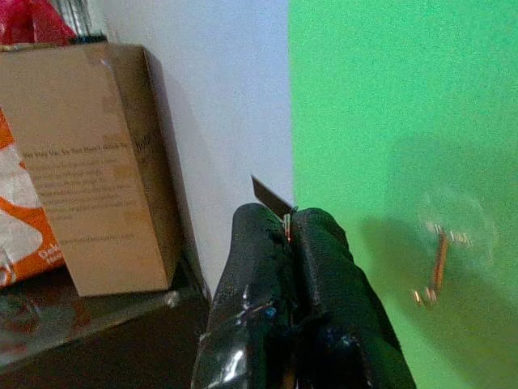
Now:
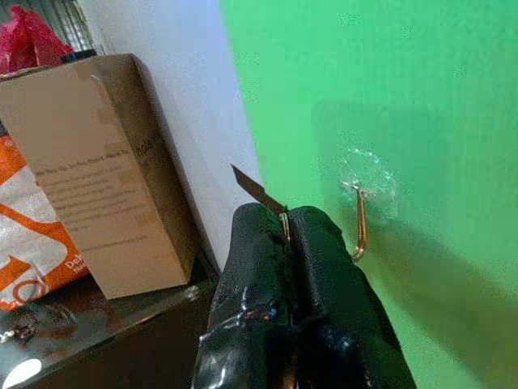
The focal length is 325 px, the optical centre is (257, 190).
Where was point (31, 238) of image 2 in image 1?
[4, 222]
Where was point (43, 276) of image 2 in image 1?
[11, 264]
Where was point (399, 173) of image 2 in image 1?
[504, 223]
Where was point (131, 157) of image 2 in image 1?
[130, 151]
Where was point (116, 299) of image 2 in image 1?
[89, 297]
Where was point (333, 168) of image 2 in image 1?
[406, 203]
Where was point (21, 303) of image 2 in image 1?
out of view
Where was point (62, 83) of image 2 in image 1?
[69, 64]
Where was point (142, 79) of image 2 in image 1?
[150, 72]
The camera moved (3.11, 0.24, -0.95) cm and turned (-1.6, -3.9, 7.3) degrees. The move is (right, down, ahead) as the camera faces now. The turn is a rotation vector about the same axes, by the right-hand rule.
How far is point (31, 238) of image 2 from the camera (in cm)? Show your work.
In image 1: (4, 222)
Lens distortion: small
Corrected for the turn = (4, 222) rotated by (1.6, 3.9, -7.3) degrees = (44, 240)
Parallax in x = 44 - 31 = 13 px
Pixels from centre = 44 - 257 = -213 px
Depth = (focal length * move right - pixels from centre * move ahead) / parallax = (325 * 3.11 - (-213) * (-0.95)) / 13 = (1010.75 - 202.35) / 13 = 808.4 / 13 = 62.2 cm
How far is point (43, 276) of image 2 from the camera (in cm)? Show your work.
In image 1: (11, 264)
Lens distortion: small
Corrected for the turn = (11, 264) rotated by (1.6, 3.9, -7.3) degrees = (56, 279)
Parallax in x = 56 - 43 = 13 px
Pixels from centre = 56 - 257 = -201 px
Depth = (focal length * move right - pixels from centre * move ahead) / parallax = (325 * 3.11 - (-201) * (-0.95)) / 13 = (1010.75 - 190.95) / 13 = 819.8 / 13 = 63.1 cm
